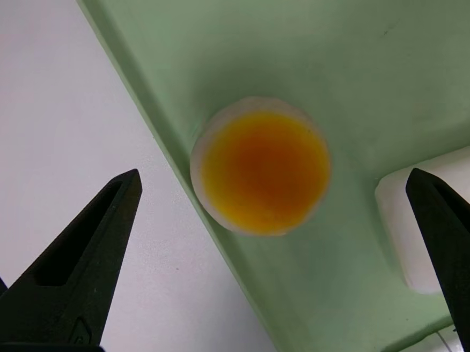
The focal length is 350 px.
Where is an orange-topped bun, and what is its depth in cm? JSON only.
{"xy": [261, 165], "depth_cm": 14.9}
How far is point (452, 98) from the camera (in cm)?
16.5
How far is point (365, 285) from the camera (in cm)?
19.2
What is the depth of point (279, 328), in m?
0.204
